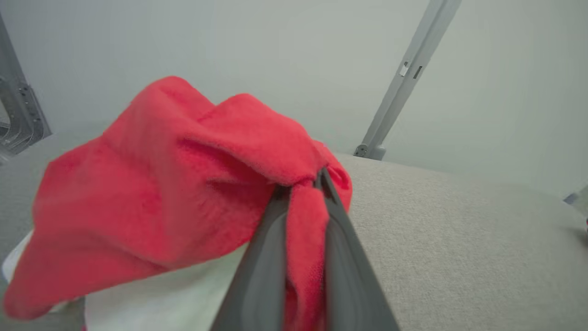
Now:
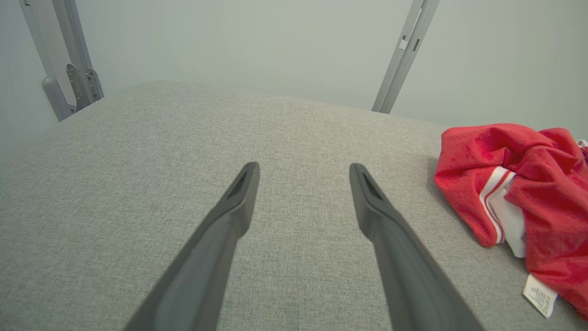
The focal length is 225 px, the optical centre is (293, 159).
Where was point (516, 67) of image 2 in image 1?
[519, 99]
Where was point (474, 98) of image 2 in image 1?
[472, 129]
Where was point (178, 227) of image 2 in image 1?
out of view
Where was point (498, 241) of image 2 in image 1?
out of view
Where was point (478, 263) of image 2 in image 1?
out of view
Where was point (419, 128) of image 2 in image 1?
[431, 196]
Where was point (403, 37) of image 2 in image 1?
[405, 63]
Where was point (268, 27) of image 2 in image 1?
[248, 43]
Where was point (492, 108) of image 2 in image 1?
[489, 139]
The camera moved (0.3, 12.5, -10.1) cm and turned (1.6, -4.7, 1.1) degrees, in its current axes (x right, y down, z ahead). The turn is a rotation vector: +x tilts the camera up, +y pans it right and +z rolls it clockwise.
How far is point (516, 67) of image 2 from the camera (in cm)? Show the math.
In image 1: (519, 99)
Lens distortion: too large to triangulate
Depth by eye ≈ 69.3 cm
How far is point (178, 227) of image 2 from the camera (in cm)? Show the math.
In image 1: out of view, so can't triangulate
Depth by eye ≈ 18.6 cm
